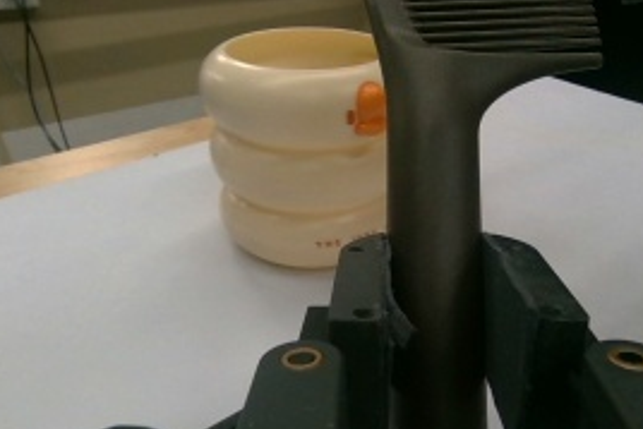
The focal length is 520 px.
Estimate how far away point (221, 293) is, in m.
0.253
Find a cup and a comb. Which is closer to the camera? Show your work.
Cup: pixel (291, 77), depth ≈ 21.3 cm
Comb: pixel (471, 39), depth ≈ 9.4 cm
Compare the depths: 9.4 < 21.3
Closer: comb
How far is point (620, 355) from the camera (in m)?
0.073
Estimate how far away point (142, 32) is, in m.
1.309
